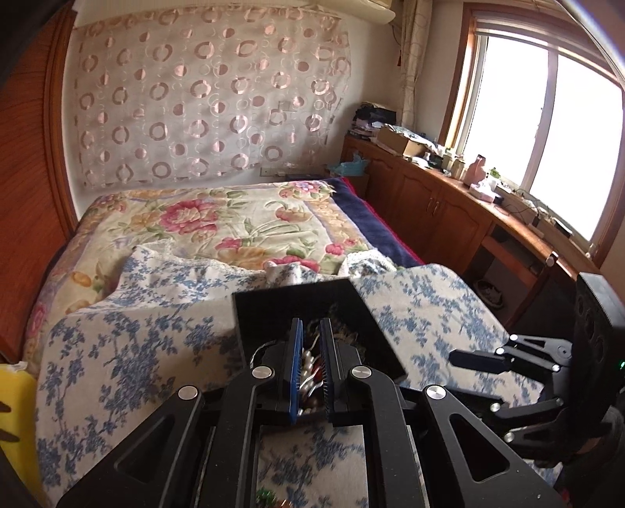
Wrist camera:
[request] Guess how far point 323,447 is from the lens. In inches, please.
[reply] About 6.7 in
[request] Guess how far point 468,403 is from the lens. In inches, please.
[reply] About 4.9 in
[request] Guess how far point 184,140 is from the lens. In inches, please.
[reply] About 58.0 in
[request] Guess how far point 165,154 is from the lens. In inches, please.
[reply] About 57.6 in
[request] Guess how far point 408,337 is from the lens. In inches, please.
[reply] About 11.1 in
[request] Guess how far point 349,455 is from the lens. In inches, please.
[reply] About 6.5 in
